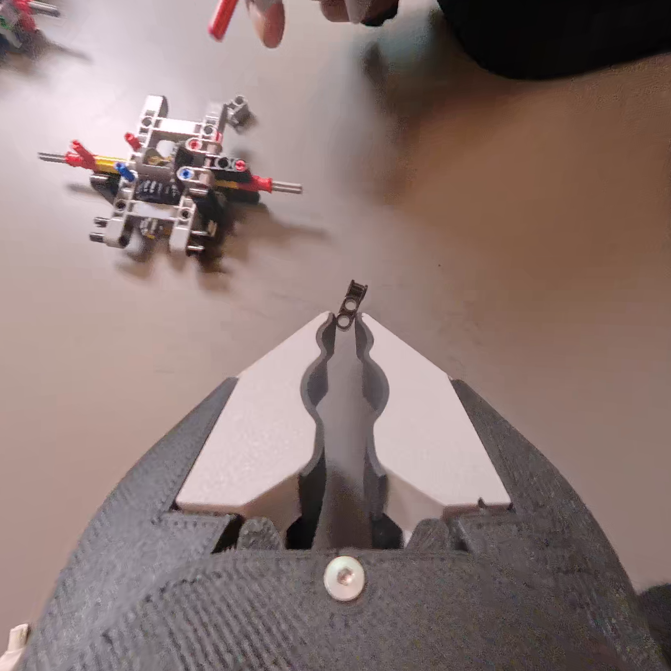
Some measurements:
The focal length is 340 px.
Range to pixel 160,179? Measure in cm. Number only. 17.1
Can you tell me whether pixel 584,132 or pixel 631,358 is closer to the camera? pixel 631,358
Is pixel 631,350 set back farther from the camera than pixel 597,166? no
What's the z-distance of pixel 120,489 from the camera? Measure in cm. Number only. 6.6
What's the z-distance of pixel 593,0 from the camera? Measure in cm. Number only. 20.8
